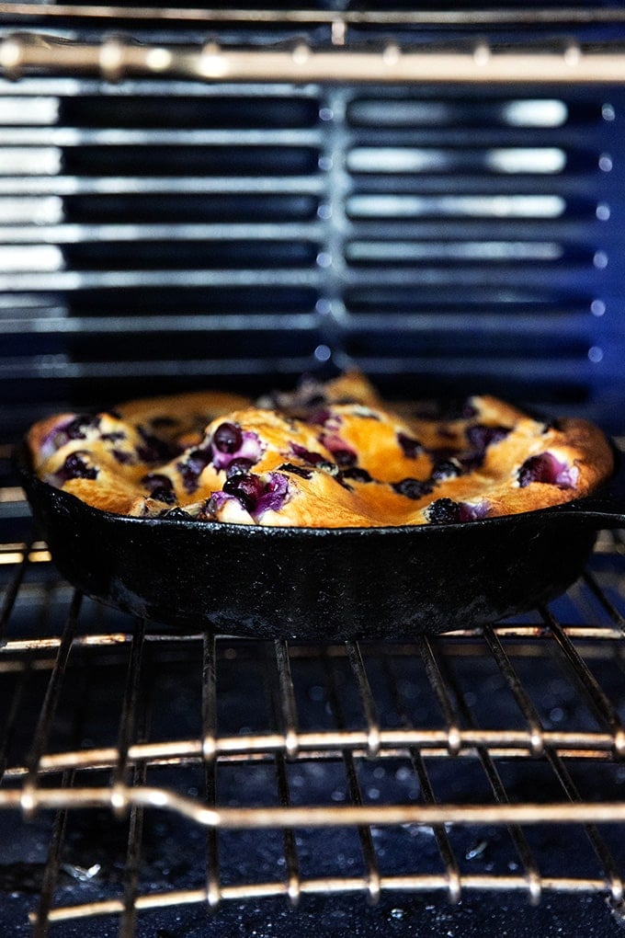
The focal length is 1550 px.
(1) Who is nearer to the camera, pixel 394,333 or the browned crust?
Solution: The browned crust.
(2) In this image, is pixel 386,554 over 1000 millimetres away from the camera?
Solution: No.
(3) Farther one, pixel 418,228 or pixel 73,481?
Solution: Pixel 418,228.
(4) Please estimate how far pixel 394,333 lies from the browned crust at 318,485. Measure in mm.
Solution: 210 millimetres.
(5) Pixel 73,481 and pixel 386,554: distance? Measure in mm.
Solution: 142 millimetres.
